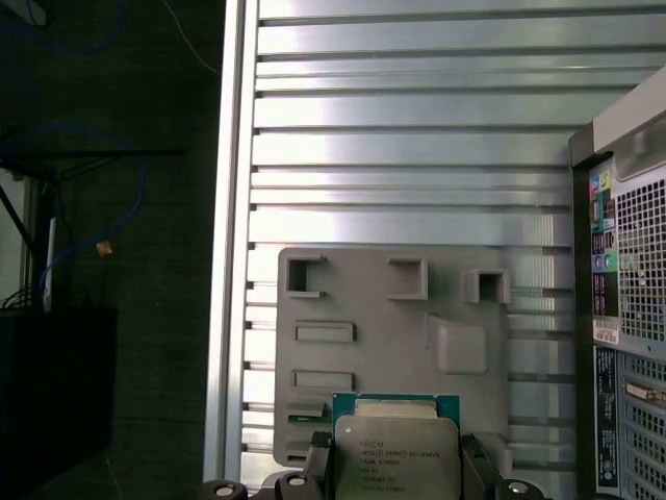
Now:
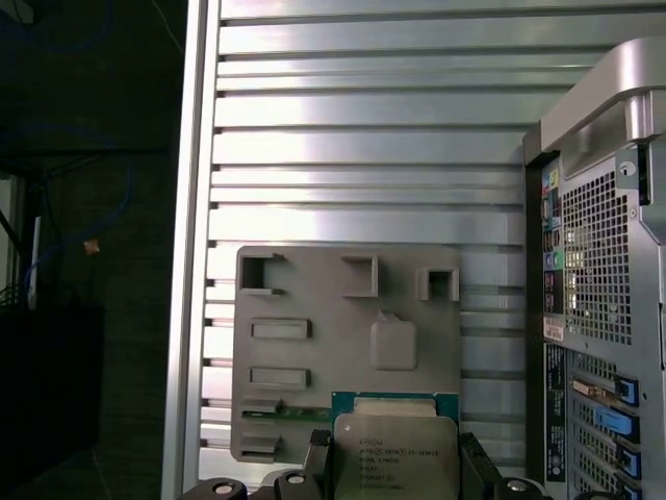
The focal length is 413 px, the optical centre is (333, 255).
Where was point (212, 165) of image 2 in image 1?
[252, 166]
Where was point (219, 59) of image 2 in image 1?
[257, 60]
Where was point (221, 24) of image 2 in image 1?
[259, 24]
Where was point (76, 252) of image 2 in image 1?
[88, 254]
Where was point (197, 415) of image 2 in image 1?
[238, 419]
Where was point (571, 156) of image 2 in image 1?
[626, 157]
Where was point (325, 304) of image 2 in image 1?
[369, 307]
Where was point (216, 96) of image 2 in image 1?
[255, 96]
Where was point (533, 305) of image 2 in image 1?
[582, 308]
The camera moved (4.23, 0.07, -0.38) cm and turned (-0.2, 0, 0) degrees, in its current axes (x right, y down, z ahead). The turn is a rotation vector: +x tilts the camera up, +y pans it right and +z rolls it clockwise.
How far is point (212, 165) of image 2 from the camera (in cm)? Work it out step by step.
Same point in image 1: (252, 166)
Lens distortion: small
With the camera's turn undone = (252, 166) rotated by (0.2, 0, 0) degrees = (252, 164)
Shift in x = 252 - 212 = 40 px
Pixels from centre = 252 - 333 = -81 px
Depth = (focal length · move right - pixels from centre · move ahead) / shift = (413 · 4.23 - (-81) · (-0.38)) / 40 = (1746.99 - 30.78) / 40 = 1716.21 / 40 = 42.9 cm
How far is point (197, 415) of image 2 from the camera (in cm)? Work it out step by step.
Same point in image 1: (238, 419)
Lens distortion: small
With the camera's turn undone = (238, 419) rotated by (0.2, 0, 0) degrees = (238, 417)
Shift in x = 238 - 197 = 41 px
Pixels from centre = 238 - 333 = -95 px
Depth = (focal length · move right - pixels from centre · move ahead) / shift = (413 · 4.23 - (-95) · (-0.38)) / 41 = (1746.99 - 36.1) / 41 = 1710.89 / 41 = 41.7 cm
